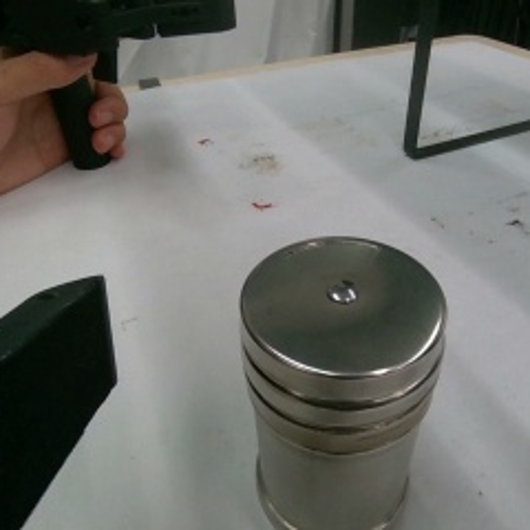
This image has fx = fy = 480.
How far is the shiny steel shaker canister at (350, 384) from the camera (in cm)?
9.3
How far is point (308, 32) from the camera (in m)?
1.645
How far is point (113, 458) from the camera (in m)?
0.152
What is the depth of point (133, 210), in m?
0.267
